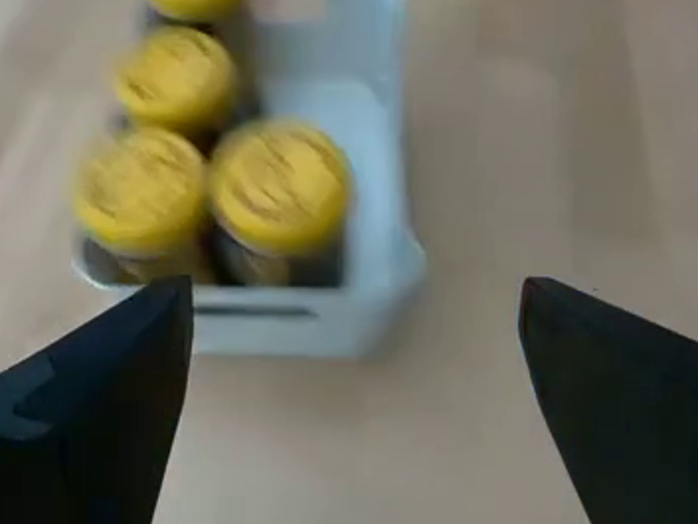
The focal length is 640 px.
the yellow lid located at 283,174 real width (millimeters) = 48
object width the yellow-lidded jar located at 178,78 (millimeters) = 49
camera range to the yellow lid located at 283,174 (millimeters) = 224
